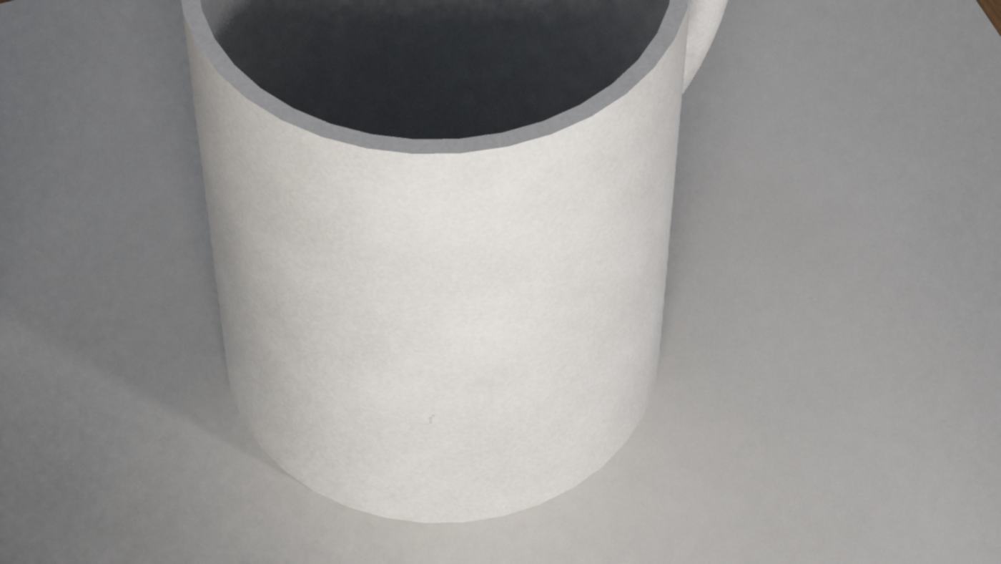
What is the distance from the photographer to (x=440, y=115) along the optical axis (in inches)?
19.67

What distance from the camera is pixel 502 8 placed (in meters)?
0.475

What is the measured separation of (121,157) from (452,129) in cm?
7.0

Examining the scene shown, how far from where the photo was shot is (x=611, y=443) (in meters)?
0.472

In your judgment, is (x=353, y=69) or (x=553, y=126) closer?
(x=553, y=126)

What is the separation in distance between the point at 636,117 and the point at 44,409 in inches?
5.52

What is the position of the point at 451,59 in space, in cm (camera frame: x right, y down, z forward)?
(-0.9, -4.2, 48.8)

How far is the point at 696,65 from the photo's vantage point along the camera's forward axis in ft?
1.630

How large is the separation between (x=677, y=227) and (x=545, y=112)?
40 mm

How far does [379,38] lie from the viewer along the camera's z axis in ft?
1.577

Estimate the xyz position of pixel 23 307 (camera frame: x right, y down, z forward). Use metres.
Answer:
(-0.092, 0.005, 0.498)

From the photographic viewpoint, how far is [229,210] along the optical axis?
42.8 centimetres

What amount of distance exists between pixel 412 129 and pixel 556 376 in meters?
0.080

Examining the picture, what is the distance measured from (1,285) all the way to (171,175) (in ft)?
0.138

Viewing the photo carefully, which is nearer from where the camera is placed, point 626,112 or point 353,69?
point 626,112

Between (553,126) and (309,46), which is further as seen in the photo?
(309,46)

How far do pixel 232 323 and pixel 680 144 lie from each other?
0.114 metres

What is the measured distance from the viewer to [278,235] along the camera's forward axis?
418mm

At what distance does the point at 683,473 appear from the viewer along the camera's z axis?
1.554 feet

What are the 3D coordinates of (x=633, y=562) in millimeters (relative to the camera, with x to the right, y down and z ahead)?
(24, 50, 461)

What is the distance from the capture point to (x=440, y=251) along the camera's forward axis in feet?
1.338
